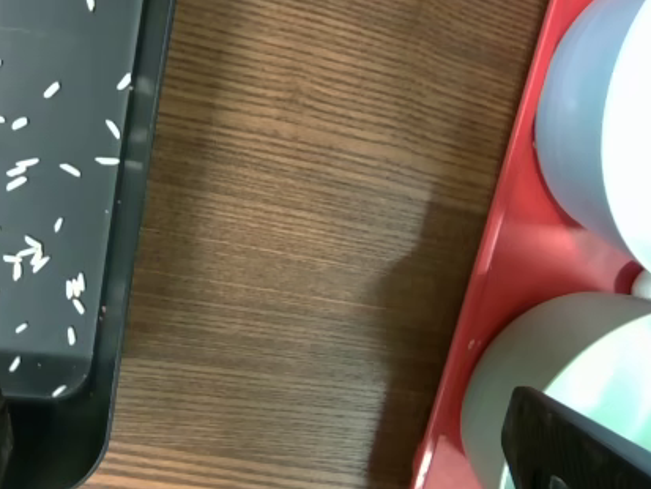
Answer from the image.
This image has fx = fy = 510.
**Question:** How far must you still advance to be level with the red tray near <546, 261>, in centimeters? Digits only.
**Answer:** 11.1

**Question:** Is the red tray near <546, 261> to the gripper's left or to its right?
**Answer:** right

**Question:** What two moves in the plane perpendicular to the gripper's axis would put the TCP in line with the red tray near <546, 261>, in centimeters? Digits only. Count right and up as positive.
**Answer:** [11.6, -3.0]

